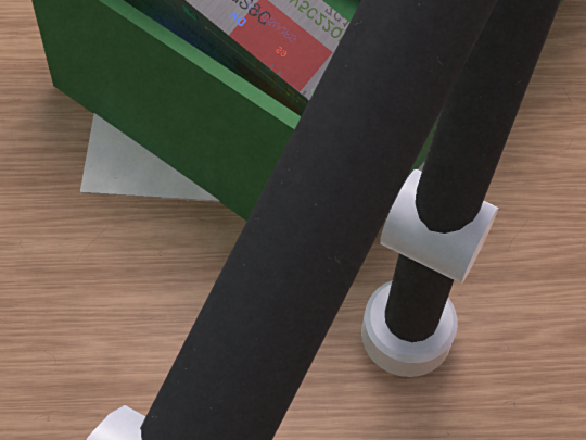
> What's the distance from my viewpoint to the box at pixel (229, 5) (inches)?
around 29.8 in
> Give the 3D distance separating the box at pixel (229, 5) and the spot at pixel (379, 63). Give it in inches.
around 16.8 in
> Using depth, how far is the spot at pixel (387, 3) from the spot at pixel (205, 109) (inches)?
around 18.3 in
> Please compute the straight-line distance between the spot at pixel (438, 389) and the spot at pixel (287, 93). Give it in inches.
around 9.9 in
